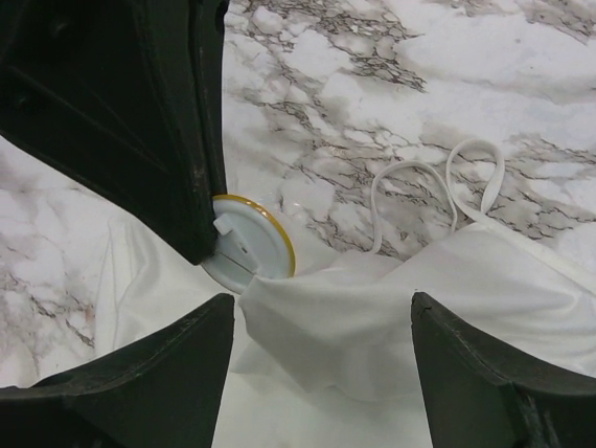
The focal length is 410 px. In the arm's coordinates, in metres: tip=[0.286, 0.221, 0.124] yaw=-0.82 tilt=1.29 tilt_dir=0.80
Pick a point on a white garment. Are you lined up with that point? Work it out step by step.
White garment: pixel (336, 322)
Going straight down, the gripper lands at: (323, 307)
Offset right in the picture: about 0.003 m
Offset up in the picture: about -0.003 m
Picture right, in the arm's axes = (cos(yaw), sin(yaw)) = (cos(-0.82), sin(-0.82)) = (0.682, -0.731)
Picture up, in the arm's axes = (-sin(yaw), cos(yaw)) = (0.731, 0.682)
Move = offset right * picture right + offset up * picture up = 0.003 * (0.682, -0.731) + (-0.003) * (0.731, 0.682) = (0.000, -0.004) m
Target = tip + move = (0.286, 0.221) + (0.000, -0.004) = (0.286, 0.217) m
Distance to move = sqrt(0.000^2 + (-0.004)^2) = 0.004 m
Lined up (within 0.02 m)? 0.004 < 0.02, so yes
